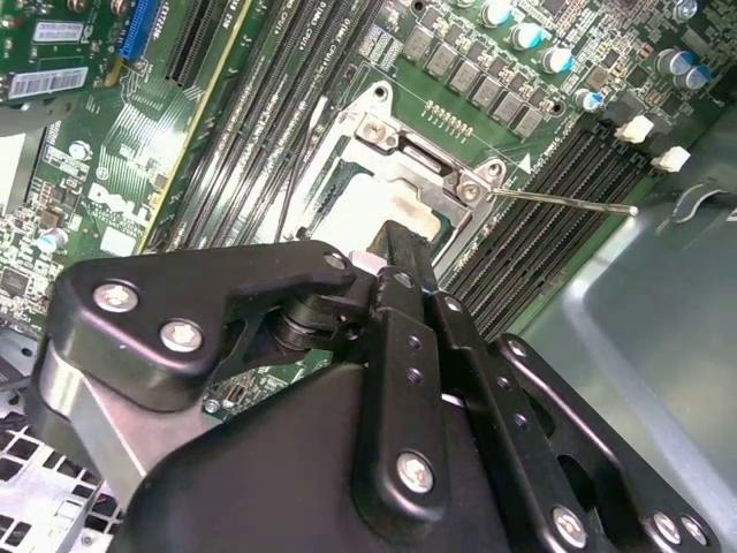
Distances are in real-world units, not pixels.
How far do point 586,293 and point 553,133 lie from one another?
0.075 meters

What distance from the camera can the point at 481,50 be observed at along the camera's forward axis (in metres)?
0.171

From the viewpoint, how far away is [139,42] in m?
0.166

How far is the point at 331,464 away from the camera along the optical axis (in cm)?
6.6

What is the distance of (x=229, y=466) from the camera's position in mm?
59

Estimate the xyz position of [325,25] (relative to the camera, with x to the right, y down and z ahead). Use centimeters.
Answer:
(-1.5, -9.1, 16.5)

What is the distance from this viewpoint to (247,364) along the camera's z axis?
0.329 feet

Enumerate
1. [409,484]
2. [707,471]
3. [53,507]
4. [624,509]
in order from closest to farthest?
1. [409,484]
2. [624,509]
3. [707,471]
4. [53,507]

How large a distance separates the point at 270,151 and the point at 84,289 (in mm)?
129

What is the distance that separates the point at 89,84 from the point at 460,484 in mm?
168

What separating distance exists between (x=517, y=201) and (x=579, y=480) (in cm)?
12.8

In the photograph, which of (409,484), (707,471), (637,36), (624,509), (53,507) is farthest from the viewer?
(53,507)

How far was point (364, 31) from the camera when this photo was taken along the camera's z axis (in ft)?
0.549

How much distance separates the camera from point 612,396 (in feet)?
0.550

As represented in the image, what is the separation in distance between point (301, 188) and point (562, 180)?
0.111 meters

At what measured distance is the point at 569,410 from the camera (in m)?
0.103

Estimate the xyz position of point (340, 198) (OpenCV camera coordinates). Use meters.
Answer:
(-0.011, -0.032, 0.191)

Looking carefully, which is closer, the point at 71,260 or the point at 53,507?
the point at 71,260

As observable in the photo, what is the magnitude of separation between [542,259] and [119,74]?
19.4cm

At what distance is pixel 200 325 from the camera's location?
7.4cm

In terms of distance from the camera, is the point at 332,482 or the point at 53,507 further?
the point at 53,507

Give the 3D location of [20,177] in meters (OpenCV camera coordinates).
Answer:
(-0.144, -0.040, 0.187)

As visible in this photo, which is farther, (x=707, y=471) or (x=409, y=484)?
(x=707, y=471)
